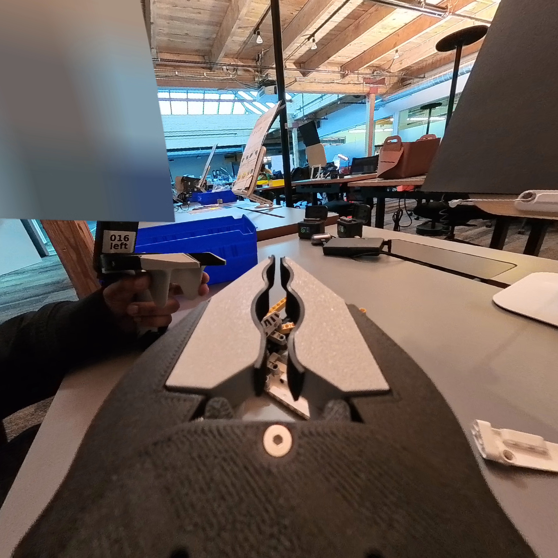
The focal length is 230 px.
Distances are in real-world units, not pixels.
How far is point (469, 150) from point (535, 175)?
8.8 centimetres

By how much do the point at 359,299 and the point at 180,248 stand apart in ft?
1.06

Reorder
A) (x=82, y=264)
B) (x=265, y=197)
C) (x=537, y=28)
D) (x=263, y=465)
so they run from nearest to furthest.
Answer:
(x=263, y=465)
(x=537, y=28)
(x=82, y=264)
(x=265, y=197)

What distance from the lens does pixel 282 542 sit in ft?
0.12

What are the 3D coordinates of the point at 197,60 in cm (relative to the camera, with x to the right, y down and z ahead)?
(-168.5, -453.1, 485.7)

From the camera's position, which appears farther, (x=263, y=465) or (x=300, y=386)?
(x=300, y=386)

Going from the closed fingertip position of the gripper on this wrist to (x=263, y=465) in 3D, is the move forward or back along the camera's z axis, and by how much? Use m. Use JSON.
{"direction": "back", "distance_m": 0.106}

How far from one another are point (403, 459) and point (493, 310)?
14.33 inches

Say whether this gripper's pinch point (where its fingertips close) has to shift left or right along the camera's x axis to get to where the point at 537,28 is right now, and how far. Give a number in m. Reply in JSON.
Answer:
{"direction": "right", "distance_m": 0.301}

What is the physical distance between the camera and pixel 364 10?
13.746ft

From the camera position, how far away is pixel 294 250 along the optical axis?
62.9 cm

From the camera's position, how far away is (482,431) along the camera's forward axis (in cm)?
16.2

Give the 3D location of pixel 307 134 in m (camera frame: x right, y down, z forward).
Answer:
(0.319, -1.593, 2.579)

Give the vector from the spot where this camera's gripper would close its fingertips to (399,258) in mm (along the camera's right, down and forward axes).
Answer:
(257, -29, 349)

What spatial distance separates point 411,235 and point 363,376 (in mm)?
686

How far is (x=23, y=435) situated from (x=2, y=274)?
4880 millimetres

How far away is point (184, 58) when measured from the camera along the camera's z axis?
4.73 m

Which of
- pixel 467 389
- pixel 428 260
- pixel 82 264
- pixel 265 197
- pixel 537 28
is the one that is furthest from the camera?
pixel 265 197

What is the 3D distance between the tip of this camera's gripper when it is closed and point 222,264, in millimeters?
139

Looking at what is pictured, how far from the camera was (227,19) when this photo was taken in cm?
387.4

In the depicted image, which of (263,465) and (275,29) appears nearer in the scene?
(263,465)

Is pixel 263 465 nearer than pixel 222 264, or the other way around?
pixel 263 465

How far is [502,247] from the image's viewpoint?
1.66 m

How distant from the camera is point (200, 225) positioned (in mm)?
611

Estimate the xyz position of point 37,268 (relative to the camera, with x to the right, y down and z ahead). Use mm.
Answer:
(-3638, -160, 3520)

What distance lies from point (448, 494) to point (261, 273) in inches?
3.59

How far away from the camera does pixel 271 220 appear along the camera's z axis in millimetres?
930
